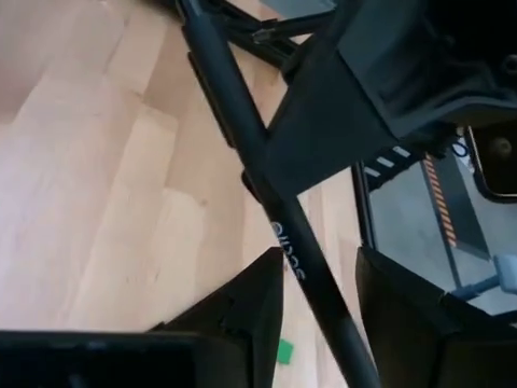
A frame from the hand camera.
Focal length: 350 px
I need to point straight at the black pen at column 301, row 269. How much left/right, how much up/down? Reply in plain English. Approximately 4 mm to the left and 2 mm down.
